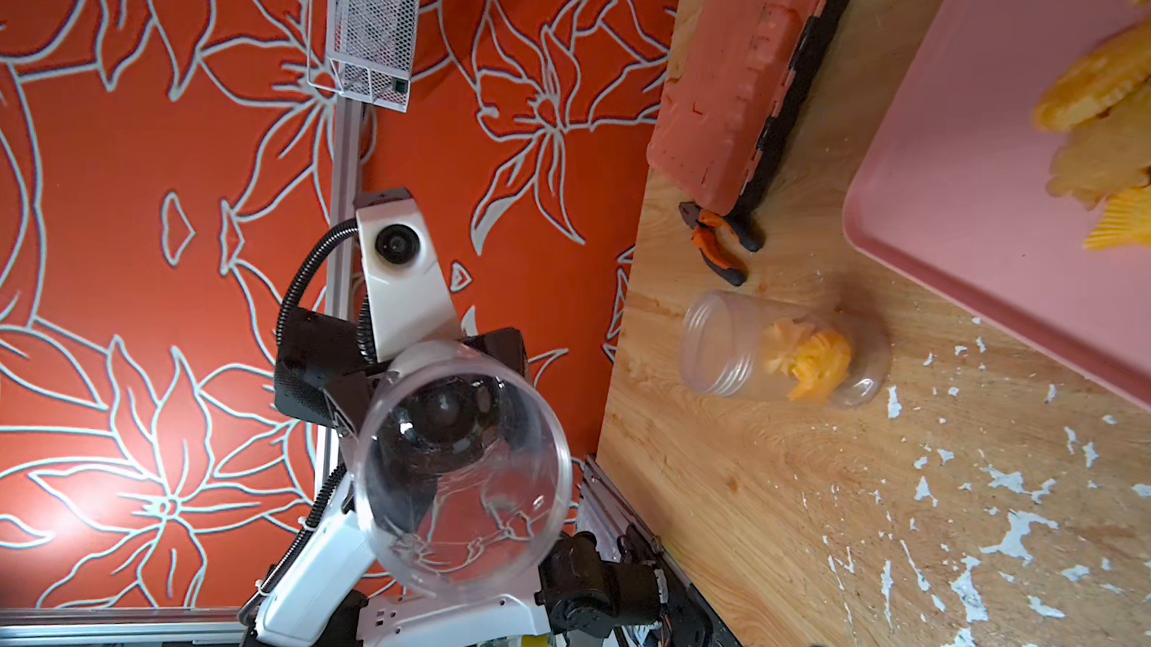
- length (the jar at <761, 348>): 14.0 centimeters
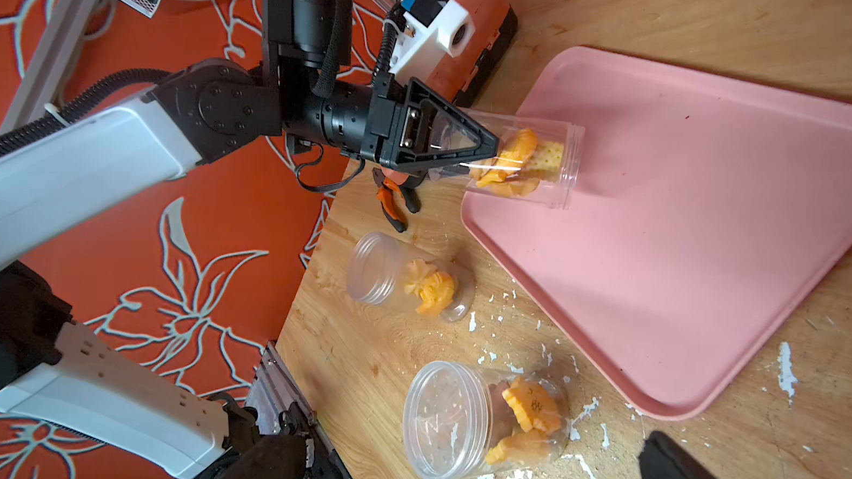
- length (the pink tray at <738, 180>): 31.7 centimeters
